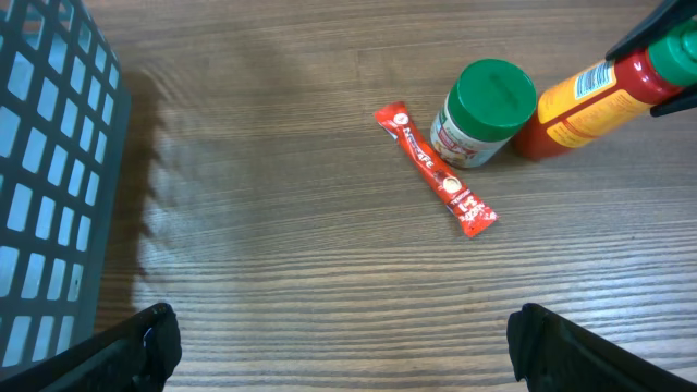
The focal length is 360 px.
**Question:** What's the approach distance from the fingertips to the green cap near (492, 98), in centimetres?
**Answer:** approx. 21.6 cm

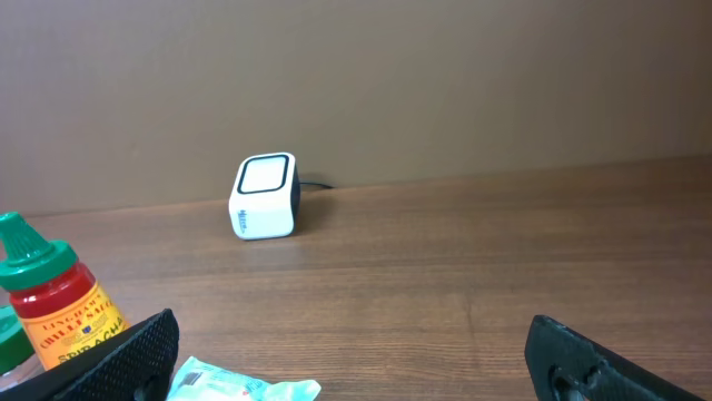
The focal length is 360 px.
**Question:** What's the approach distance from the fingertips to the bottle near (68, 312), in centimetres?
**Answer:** approx. 10.9 cm

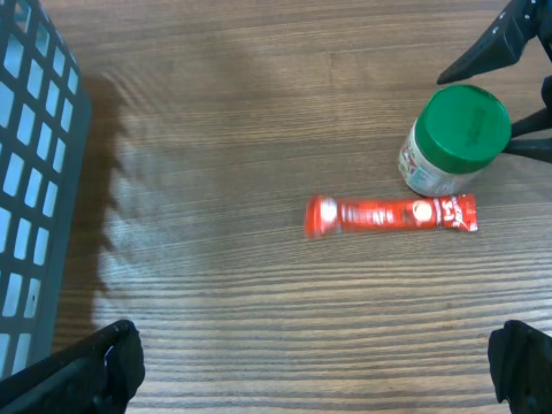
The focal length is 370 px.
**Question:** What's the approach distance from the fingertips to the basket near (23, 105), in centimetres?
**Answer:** approx. 17.8 cm

